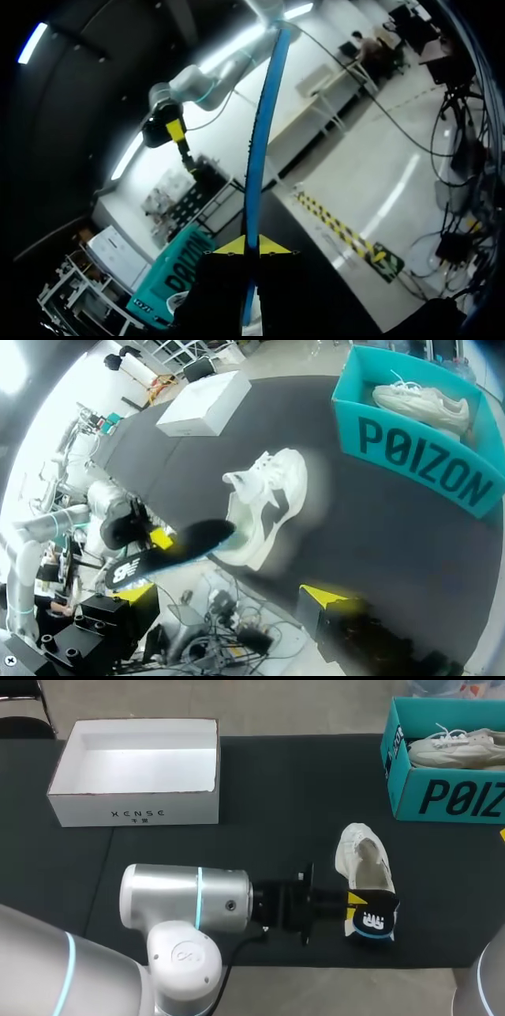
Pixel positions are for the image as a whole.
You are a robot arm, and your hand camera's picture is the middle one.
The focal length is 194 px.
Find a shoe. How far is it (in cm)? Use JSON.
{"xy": [265, 503], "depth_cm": 35.5}
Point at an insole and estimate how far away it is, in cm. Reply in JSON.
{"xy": [173, 548], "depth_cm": 31.7}
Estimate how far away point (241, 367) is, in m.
2.370
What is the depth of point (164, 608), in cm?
153.6
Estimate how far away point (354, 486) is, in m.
0.343
